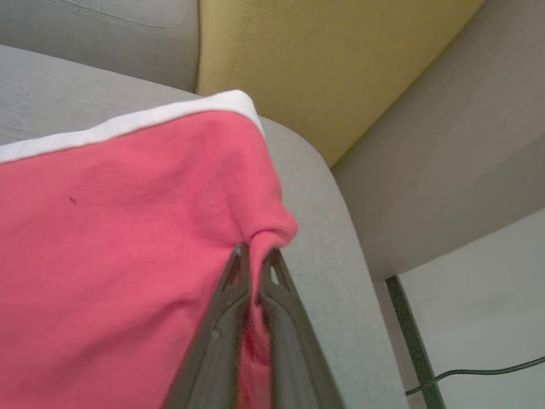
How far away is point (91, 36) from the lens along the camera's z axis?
1.218 ft

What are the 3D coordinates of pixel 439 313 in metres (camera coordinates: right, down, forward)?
(0.390, 0.254, 0.656)

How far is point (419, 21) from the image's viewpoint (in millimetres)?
382

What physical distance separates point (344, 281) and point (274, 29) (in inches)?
12.28

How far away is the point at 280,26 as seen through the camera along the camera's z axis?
0.358 m

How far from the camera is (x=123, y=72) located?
0.407 m

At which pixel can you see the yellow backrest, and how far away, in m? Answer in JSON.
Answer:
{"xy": [319, 62], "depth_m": 0.400}

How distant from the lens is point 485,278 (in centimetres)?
58.9

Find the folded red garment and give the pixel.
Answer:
[75, 227]

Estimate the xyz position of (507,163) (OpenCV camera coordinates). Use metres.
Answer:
(0.296, -0.052, 0.371)

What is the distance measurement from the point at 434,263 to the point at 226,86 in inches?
23.88

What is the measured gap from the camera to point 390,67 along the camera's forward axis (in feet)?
1.413

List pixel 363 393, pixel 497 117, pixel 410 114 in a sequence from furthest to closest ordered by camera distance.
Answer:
pixel 410 114, pixel 497 117, pixel 363 393

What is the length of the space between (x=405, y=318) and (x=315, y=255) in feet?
2.079

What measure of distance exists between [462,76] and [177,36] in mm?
424

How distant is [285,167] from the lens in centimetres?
31.2

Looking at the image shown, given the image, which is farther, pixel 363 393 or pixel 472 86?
pixel 472 86

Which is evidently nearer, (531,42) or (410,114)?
(531,42)

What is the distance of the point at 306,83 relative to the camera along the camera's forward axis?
424 mm
